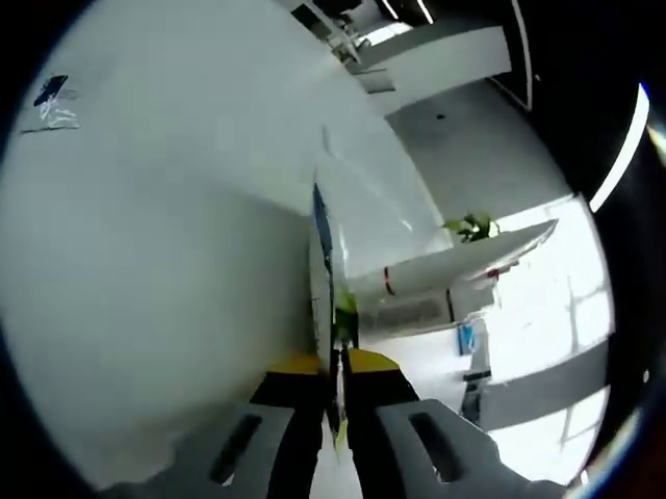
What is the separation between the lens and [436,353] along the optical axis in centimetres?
37.9

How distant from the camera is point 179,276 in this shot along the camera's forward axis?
79 millimetres

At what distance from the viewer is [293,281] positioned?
13.6 centimetres

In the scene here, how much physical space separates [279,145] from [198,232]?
0.349 feet

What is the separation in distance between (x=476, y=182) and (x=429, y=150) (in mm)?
783

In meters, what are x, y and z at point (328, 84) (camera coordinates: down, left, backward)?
(-0.307, 0.016, -0.328)

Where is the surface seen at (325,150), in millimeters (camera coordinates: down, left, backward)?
(-110, 13, -227)

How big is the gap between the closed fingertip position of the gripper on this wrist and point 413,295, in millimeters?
75

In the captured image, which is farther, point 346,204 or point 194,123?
point 346,204

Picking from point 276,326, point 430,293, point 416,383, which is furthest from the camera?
point 416,383

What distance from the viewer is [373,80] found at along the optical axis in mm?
1124

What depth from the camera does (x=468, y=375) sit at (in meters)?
0.69

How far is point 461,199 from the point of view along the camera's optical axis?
2.27m

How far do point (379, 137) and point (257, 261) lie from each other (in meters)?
0.52

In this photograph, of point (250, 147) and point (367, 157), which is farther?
point (367, 157)

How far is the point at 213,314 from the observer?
0.09 metres

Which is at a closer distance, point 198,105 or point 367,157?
point 198,105

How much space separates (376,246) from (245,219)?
0.17 m

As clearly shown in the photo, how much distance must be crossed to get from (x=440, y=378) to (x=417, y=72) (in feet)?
9.00

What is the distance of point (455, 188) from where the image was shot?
2.32 meters

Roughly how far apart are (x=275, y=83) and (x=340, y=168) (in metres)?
0.13

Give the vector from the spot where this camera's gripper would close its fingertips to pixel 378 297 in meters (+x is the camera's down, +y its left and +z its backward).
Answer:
(-0.011, -0.037, -0.053)

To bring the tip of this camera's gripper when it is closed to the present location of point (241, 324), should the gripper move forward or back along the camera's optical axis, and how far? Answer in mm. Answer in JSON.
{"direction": "back", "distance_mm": 27}

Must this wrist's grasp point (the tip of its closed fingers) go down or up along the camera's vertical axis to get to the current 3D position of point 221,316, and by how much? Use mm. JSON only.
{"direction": "up", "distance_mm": 19}

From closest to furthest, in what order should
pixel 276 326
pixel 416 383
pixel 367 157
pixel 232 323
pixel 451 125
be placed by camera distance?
pixel 232 323
pixel 276 326
pixel 416 383
pixel 367 157
pixel 451 125

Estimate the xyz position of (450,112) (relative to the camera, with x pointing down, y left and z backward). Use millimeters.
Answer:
(-1981, -1637, -2440)

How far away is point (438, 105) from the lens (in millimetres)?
2546
